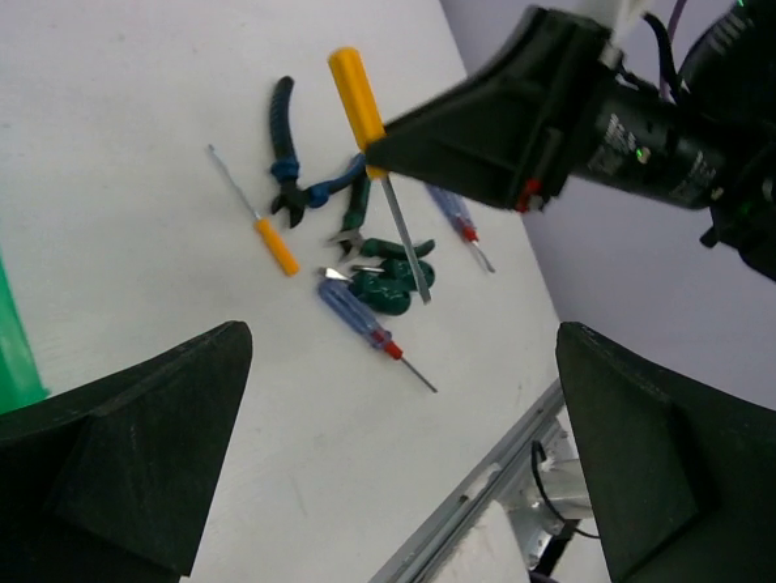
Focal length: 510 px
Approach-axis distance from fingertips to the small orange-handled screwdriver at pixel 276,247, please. ~7.5 inches
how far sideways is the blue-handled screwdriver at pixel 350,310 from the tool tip 2.2 inches to the left
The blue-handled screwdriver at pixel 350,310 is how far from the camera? ~17.5 inches
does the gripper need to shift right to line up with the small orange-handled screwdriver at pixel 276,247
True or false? false
